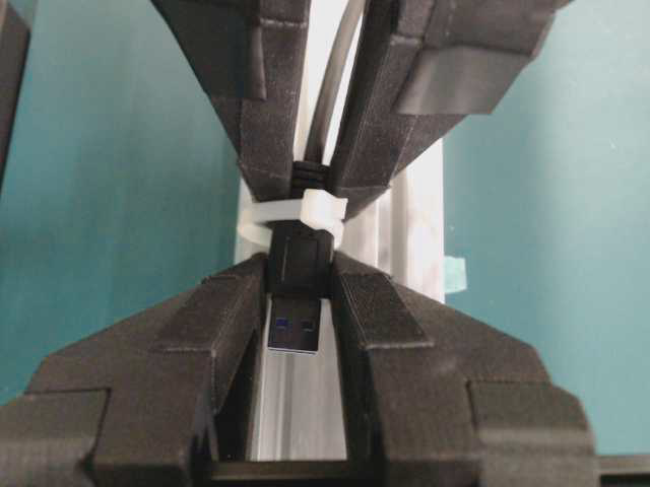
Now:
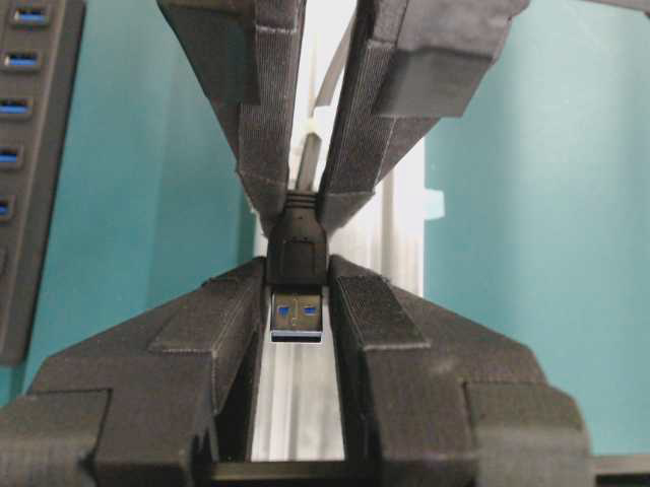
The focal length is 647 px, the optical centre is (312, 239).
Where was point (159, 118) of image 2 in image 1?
[116, 157]
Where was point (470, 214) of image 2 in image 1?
[501, 279]
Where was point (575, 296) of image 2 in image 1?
[634, 384]
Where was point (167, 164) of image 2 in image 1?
[124, 215]
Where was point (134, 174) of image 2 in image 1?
[84, 227]
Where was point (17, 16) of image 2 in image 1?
out of view
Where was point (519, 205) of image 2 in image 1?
[562, 267]
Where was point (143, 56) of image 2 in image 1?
[98, 80]
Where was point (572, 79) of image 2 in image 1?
[622, 109]
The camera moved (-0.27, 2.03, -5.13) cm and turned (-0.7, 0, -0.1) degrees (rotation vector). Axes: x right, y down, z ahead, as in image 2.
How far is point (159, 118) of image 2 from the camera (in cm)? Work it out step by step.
Match in image 1: (116, 157)
Lens distortion: small
With the camera's turn undone = (116, 157) rotated by (0.7, 0, 0.1) degrees = (116, 149)
Disparity in x = 116 - 159 = -43 px
Pixels from centre = 116 - 312 = -196 px
Depth = (focal length * move right - pixels from centre * move ahead) / disparity = (647 * (-0.27) - (-196) * (-5.13)) / (-43) = (-174.69 - 1005.48) / (-43) = -1180.17 / (-43) = 27.4 cm
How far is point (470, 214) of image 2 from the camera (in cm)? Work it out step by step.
Match in image 1: (501, 279)
Lens distortion: small
With the camera's turn undone = (501, 279) rotated by (0.7, 0, 0.1) degrees = (501, 271)
Disparity in y = 271 - 214 = 57 px
Pixels from centre = 271 - 239 = 32 px
Depth = (focal length * move down - pixels from centre * move ahead) / disparity = (647 * 2.03 - 32 * (-5.13)) / 57 = (1313.41 - (-164.16)) / 57 = 1477.57 / 57 = 25.9 cm
